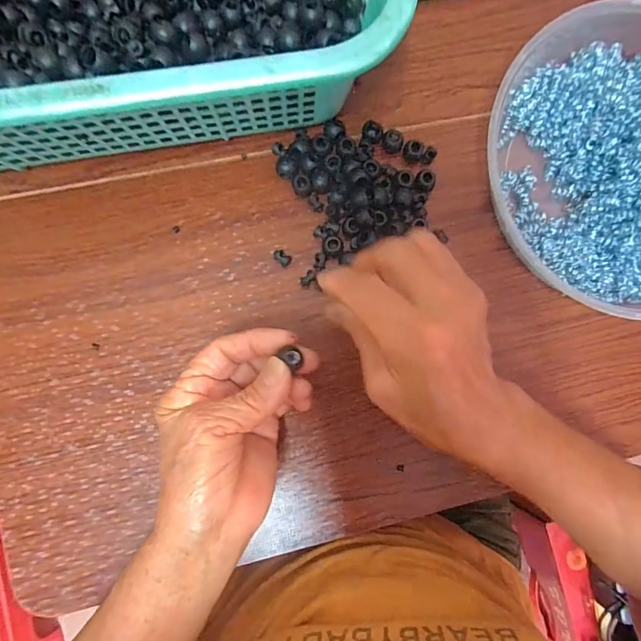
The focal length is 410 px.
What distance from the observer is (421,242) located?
212 millimetres

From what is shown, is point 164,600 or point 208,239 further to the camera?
point 208,239

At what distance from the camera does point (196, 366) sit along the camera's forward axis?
0.24 metres

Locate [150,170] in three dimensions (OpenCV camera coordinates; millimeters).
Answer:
(-119, -105, 321)

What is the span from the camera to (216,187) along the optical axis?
320 mm

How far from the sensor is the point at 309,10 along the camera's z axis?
0.26 m

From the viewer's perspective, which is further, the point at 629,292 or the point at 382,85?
the point at 382,85

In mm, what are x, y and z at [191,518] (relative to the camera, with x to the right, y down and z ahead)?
(-63, 100, 203)

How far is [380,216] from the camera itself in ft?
0.99

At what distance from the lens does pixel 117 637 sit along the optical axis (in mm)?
214

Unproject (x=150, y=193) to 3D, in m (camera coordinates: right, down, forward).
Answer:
(-0.118, -0.088, 0.318)

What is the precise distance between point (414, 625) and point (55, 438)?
0.27 m

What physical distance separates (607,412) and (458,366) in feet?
0.65

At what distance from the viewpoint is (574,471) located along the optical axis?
0.21 meters

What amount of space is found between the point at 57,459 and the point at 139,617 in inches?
5.13

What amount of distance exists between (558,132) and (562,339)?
6.14 inches

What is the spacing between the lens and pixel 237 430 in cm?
21.8

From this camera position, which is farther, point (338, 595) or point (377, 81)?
point (377, 81)

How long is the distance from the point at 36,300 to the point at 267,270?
157 millimetres

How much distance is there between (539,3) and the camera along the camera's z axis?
353 millimetres

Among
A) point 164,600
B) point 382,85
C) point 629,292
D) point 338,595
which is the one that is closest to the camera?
point 164,600

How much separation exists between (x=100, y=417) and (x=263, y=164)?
0.703 feet

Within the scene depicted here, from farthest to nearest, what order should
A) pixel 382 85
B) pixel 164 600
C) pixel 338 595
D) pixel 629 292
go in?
1. pixel 382 85
2. pixel 629 292
3. pixel 338 595
4. pixel 164 600
